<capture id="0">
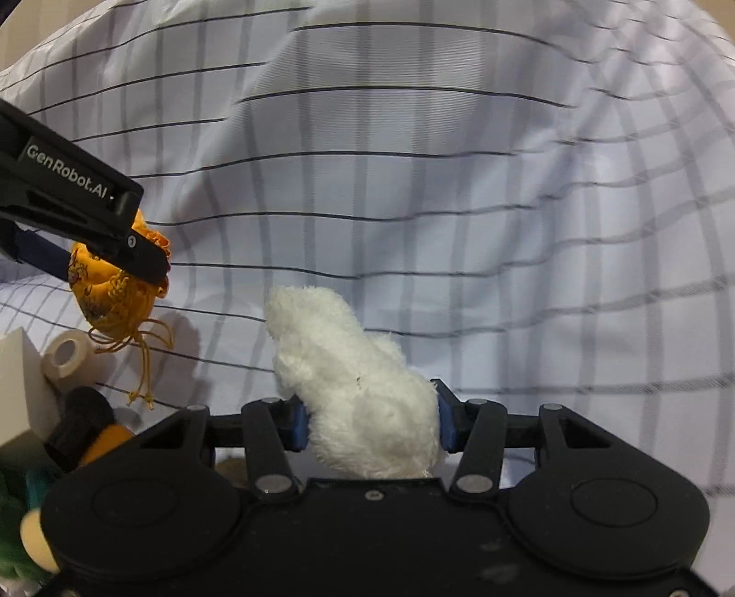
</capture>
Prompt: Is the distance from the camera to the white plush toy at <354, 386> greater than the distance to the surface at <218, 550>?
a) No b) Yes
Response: b) Yes

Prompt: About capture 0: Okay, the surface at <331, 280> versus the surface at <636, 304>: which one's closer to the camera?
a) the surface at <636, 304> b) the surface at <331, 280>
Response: a) the surface at <636, 304>

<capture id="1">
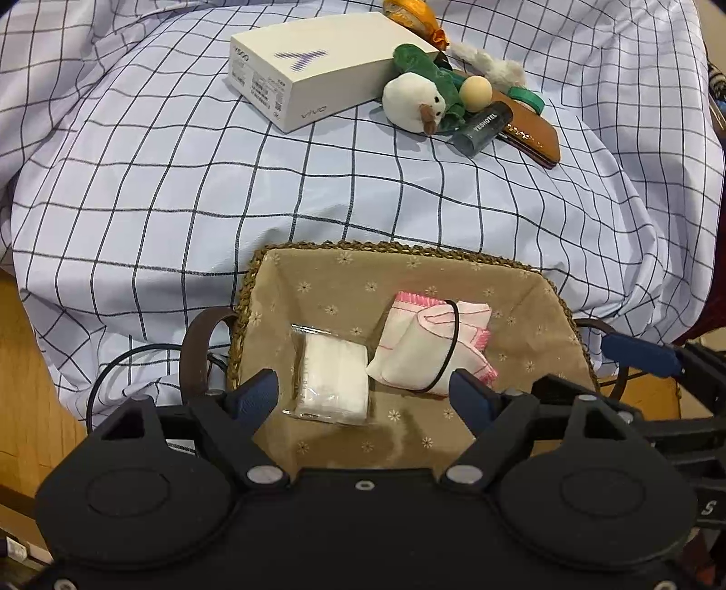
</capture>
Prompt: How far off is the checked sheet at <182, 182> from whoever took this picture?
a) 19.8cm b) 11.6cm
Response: a) 19.8cm

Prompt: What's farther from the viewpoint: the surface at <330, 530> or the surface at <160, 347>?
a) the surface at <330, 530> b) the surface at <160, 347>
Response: b) the surface at <160, 347>

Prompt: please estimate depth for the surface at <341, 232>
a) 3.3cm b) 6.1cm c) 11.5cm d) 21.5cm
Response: d) 21.5cm

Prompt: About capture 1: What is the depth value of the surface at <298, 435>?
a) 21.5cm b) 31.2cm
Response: a) 21.5cm

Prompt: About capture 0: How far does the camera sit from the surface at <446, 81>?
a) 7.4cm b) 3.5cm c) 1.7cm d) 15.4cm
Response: d) 15.4cm

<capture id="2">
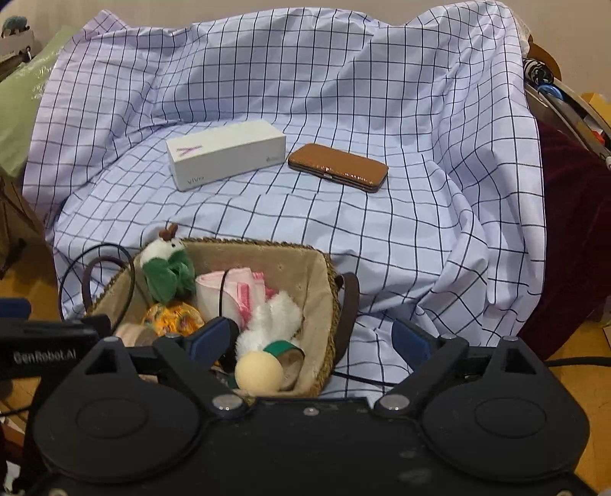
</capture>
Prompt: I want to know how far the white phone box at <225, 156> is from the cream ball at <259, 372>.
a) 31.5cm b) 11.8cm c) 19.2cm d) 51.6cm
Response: a) 31.5cm

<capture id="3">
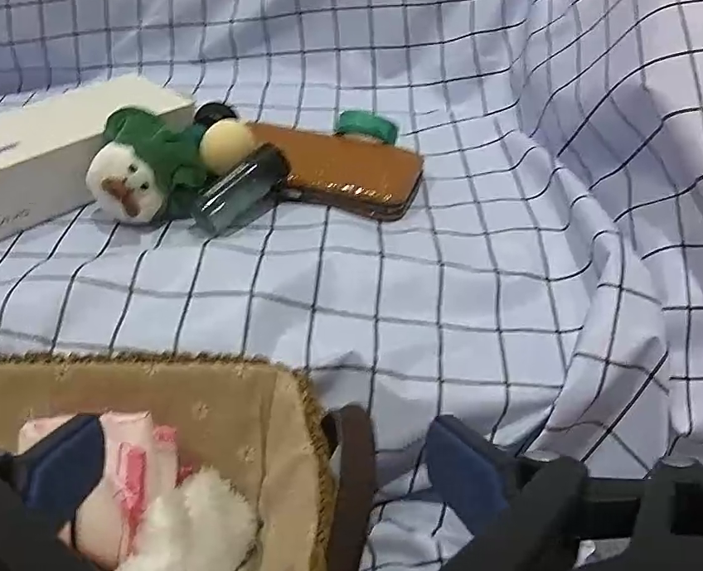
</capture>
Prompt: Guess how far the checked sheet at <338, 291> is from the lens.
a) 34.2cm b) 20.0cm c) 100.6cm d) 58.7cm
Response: a) 34.2cm

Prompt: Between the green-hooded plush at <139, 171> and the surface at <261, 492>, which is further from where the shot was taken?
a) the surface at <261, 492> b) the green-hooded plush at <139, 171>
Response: b) the green-hooded plush at <139, 171>

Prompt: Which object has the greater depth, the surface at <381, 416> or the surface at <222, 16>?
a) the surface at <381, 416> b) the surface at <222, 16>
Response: b) the surface at <222, 16>

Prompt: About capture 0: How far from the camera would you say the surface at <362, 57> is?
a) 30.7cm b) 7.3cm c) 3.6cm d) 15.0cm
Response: d) 15.0cm

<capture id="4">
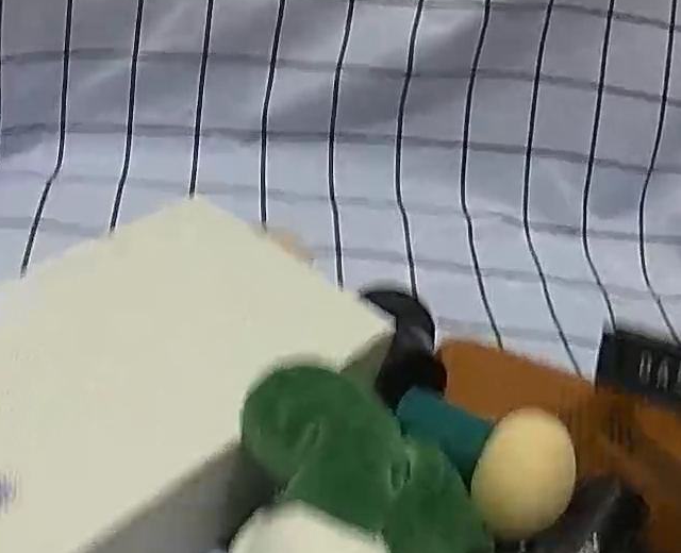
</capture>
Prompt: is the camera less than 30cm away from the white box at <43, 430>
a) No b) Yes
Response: b) Yes

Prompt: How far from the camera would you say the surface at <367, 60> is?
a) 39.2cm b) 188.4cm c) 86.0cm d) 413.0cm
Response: a) 39.2cm

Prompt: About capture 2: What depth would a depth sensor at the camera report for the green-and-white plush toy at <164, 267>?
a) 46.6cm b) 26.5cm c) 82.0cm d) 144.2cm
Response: b) 26.5cm

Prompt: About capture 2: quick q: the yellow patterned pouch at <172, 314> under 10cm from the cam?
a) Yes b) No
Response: b) No

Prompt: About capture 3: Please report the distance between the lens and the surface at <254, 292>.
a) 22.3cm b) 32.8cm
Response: b) 32.8cm

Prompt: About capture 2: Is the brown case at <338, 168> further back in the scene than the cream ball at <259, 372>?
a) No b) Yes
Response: b) Yes

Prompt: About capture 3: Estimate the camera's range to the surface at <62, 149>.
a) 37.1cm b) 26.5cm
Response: a) 37.1cm

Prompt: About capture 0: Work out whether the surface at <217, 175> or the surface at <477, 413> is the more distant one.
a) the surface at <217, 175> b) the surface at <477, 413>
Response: a) the surface at <217, 175>

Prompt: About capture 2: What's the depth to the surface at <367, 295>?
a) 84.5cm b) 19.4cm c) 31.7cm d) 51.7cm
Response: c) 31.7cm

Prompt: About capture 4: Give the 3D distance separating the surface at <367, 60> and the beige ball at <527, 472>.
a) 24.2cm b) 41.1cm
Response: a) 24.2cm

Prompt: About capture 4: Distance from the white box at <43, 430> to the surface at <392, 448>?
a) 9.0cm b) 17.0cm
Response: a) 9.0cm

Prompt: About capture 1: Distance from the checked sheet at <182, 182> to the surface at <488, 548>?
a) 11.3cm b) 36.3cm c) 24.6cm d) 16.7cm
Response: c) 24.6cm

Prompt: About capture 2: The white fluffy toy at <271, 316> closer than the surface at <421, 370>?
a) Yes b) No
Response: b) No

